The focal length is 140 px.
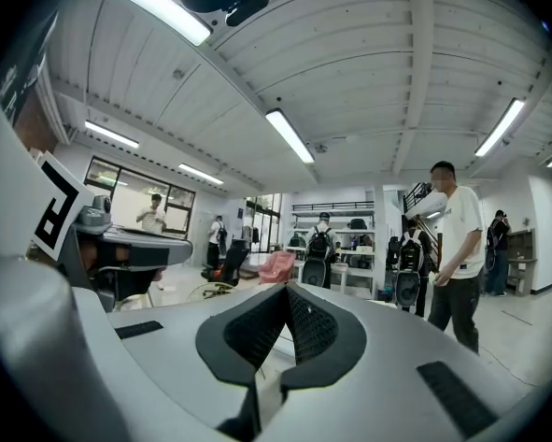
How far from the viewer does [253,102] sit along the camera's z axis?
134.7 cm

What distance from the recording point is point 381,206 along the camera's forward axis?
2.549m

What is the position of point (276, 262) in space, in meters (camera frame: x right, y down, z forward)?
(0.017, 0.957, 3.220)

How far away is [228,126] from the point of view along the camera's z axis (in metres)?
2.032

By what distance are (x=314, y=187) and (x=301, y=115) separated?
2.213 metres

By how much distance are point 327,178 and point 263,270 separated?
2781 mm

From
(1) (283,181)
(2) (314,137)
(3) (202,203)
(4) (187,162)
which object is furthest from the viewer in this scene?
(3) (202,203)

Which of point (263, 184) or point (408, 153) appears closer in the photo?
point (408, 153)

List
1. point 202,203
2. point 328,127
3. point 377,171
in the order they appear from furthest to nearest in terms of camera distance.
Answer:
point 202,203, point 377,171, point 328,127

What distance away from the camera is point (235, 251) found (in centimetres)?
209.6

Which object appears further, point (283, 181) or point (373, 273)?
point (283, 181)

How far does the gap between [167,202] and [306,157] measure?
454.7 centimetres

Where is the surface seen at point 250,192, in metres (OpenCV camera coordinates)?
(-0.891, -0.981, 4.872)

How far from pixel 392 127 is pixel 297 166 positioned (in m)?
2.092

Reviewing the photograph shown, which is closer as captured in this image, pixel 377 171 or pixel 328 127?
pixel 328 127

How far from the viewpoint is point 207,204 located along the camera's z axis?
504.5 centimetres

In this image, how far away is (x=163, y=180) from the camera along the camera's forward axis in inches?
151.67

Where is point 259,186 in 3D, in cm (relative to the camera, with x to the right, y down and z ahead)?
(-54.7, -111.1, 445.4)

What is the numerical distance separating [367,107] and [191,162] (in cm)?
387.0

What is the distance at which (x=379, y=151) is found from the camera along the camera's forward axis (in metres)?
2.082

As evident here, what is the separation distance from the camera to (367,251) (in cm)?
228.7

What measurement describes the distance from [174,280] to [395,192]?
1029.6 cm

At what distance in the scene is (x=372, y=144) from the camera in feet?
6.407
